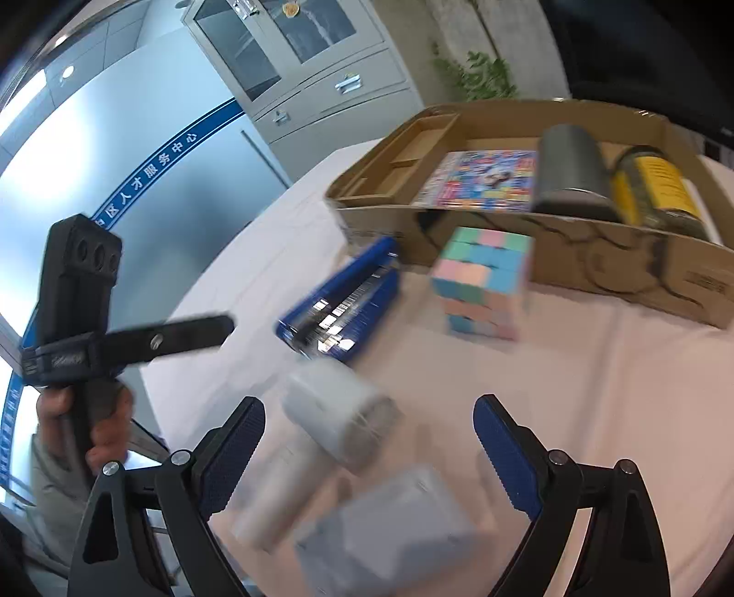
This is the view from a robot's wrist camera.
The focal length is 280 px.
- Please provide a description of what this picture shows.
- The picture shows a cloth-covered table holding a cardboard box of items, a puzzle cube and several other objects, with black gripper fingers in the foreground and another handheld device at the left.
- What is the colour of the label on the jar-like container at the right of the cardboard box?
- The label is yellow.
- For pixel (x=281, y=409) and pixel (x=289, y=221), whose distance to the camera is larger? Answer in a sentence.
- Pixel (x=289, y=221) is the more distant one.
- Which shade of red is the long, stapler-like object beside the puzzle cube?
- It is not red; it is blue.
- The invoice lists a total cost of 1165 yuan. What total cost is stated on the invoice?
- 1165 yuan
- Which of these is closer to the viewer: the pastel puzzle cube at (x=484, y=282) or pixel (x=429, y=321)? Answer in a sentence.
- The pastel puzzle cube at (x=484, y=282) is nearer.
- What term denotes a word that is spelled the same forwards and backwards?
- A palindrome
